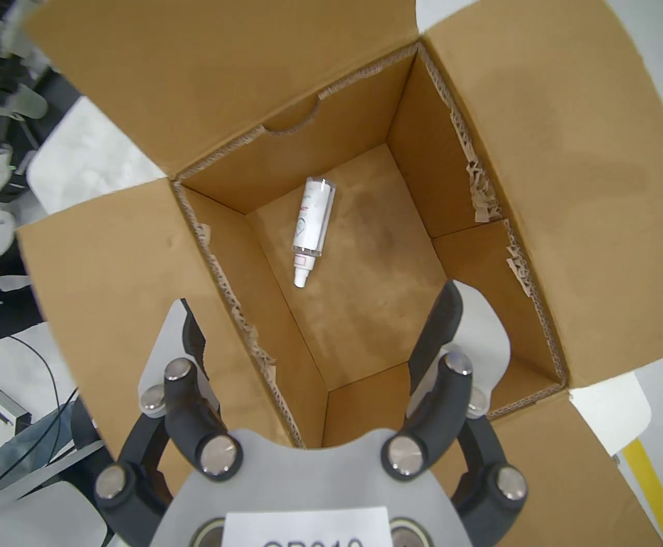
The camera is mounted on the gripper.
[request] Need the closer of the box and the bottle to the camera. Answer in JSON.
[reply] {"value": "box"}
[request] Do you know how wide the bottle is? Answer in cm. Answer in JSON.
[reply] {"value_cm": 3.9}
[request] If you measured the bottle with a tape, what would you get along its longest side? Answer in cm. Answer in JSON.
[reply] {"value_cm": 14.8}
